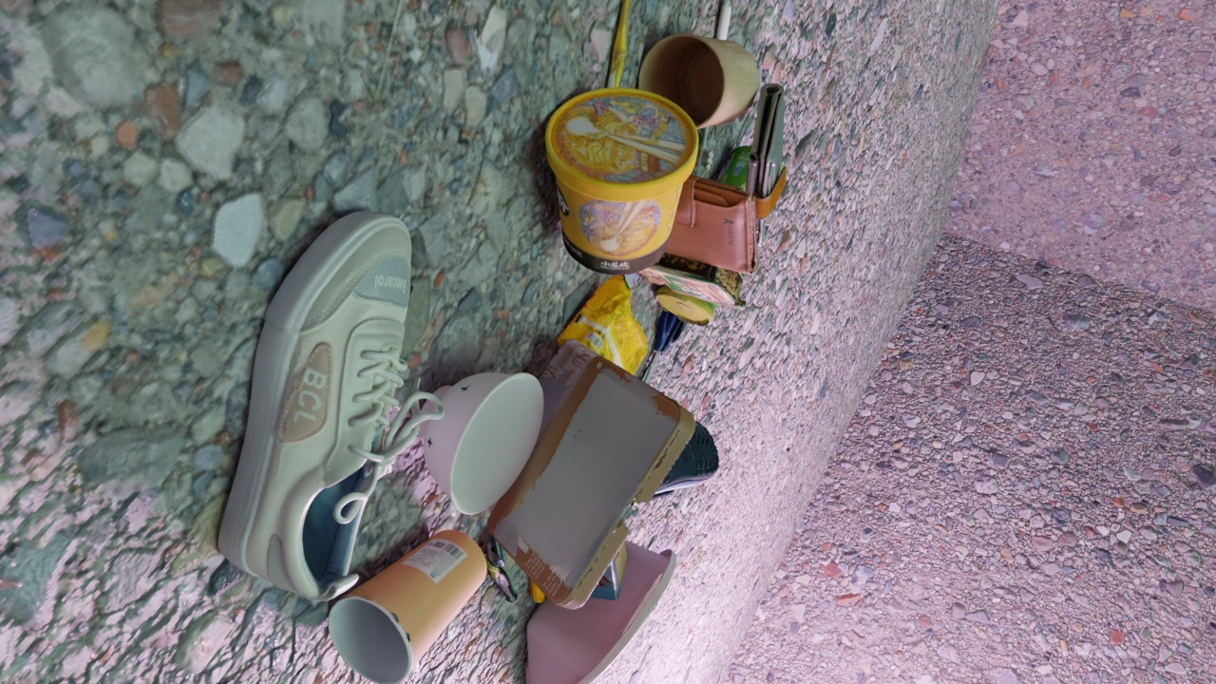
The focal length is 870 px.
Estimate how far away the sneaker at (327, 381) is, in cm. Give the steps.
Opposite edges: (381, 212), (305, 599)
Real size across the view ≈ 23.9 cm
Size in pixels = √((381 − 305)² + (599 − 212)²) = 394 px
Distance = focal length × real size ÷ size in pixels = 870 × 23.9 ÷ 394 = 52.8 cm
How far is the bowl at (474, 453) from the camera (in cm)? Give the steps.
Opposite edges: (481, 373), (481, 512)
Real size across the view ≈ 11.0 cm
Size in pixels = 512 − 373 = 139 px
Distance = focal length × real size ÷ size in pixels = 870 × 11.0 ÷ 139 = 68.8 cm
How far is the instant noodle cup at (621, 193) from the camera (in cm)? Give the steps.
Opposite edges: (620, 87), (620, 275)
Real size across the view ≈ 15.4 cm
Size in pixels = 275 − 87 = 188 px
Distance = focal length × real size ÷ size in pixels = 870 × 15.4 ÷ 188 = 71.3 cm
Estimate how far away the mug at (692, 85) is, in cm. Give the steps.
Opposite edges: (638, 80), (759, 80)
Real size across the view ≈ 11.4 cm
Size in pixels = 759 − 638 = 121 px
Distance = focal length × real size ÷ size in pixels = 870 × 11.4 ÷ 121 = 82.0 cm
